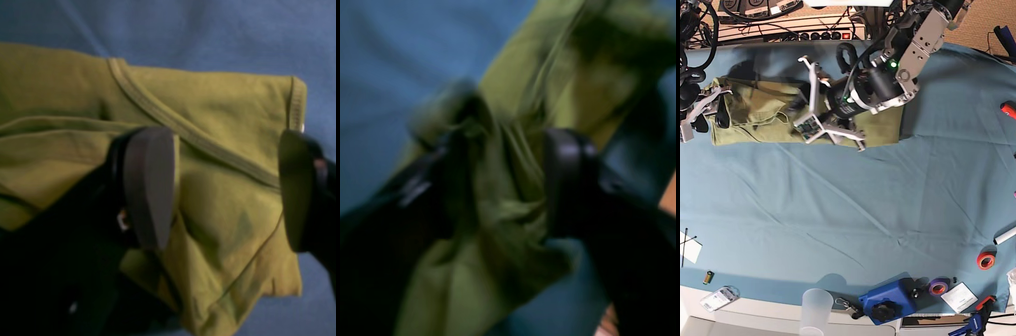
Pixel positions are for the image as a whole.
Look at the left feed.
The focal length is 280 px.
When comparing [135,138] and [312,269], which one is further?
[312,269]

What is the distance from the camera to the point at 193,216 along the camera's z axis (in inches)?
5.35

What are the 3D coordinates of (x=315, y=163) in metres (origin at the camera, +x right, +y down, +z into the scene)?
(0.041, -0.001, 0.073)

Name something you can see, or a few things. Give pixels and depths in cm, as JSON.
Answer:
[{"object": "ribbed neckline", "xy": [188, 133], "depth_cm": 14.2}]

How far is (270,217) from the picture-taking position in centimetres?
13.3

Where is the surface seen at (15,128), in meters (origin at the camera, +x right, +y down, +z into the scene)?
(-0.074, -0.020, 0.159)

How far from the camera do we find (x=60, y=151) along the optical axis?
0.155 meters

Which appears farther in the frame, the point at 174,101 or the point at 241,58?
the point at 241,58

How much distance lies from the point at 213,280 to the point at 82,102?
4.24 inches

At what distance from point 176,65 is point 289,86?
8.6 centimetres

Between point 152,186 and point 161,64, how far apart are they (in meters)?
0.137

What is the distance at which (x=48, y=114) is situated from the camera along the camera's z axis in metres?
0.154

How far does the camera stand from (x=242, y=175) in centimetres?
13.4

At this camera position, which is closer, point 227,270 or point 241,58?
point 227,270

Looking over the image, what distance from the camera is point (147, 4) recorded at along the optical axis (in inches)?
8.18

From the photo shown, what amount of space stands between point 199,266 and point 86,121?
8.9 centimetres

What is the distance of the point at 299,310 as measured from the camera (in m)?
0.166

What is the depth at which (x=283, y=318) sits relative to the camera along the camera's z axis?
167 mm
